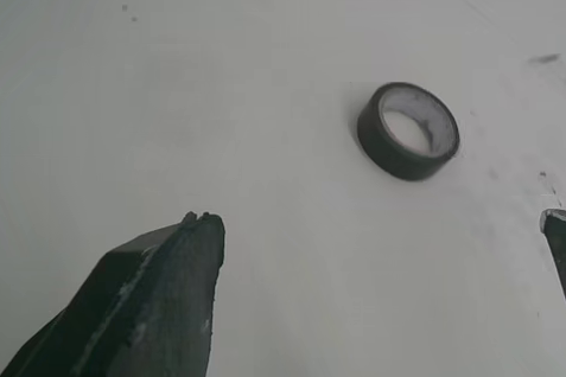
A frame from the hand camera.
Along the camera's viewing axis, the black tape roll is 0.241 m out.
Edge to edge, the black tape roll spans 0.046 m.
